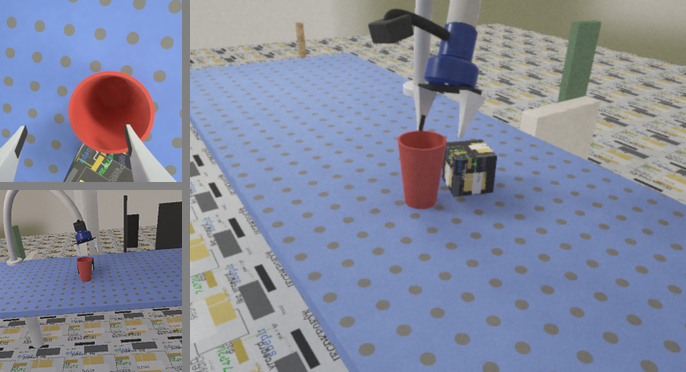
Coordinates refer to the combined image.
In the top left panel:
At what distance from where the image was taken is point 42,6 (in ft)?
0.76

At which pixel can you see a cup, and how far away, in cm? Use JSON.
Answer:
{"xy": [110, 111], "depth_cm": 22.4}

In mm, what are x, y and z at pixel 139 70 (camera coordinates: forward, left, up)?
(226, -63, 27)

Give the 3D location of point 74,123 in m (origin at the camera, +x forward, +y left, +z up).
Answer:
(0.148, 0.014, -0.027)

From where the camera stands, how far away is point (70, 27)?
23.1cm

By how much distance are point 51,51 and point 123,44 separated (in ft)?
0.32

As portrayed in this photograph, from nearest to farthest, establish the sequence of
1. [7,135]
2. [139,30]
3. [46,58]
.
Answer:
[139,30]
[46,58]
[7,135]

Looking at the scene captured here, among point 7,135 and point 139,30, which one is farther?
point 7,135

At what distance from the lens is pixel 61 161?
0.880 feet

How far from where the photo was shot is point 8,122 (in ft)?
0.89

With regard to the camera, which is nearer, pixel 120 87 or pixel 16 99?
pixel 120 87

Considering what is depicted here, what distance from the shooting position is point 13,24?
0.24 m

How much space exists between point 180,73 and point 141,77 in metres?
0.05

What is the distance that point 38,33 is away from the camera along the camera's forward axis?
0.786 ft

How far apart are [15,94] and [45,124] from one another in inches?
2.47

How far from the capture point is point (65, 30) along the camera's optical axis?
0.23 m

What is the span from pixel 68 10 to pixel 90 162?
0.19 metres

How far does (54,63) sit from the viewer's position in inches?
9.57

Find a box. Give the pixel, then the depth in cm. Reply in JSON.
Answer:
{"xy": [99, 166], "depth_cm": 18.8}
